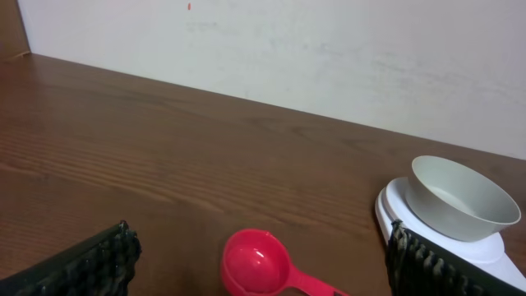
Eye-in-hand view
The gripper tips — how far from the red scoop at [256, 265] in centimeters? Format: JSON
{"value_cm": 18.7}
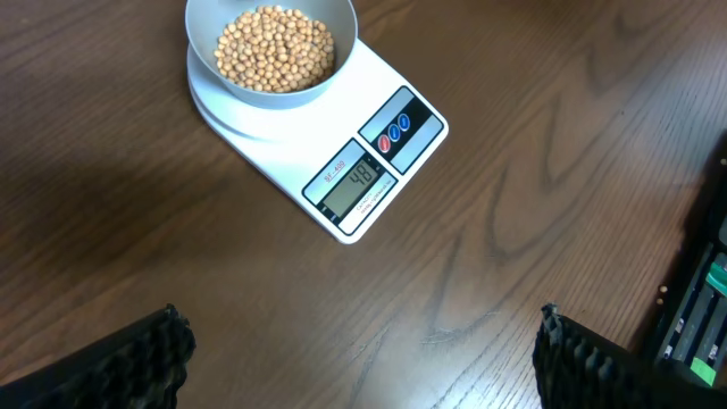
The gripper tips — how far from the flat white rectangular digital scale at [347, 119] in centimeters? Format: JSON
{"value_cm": 24.9}
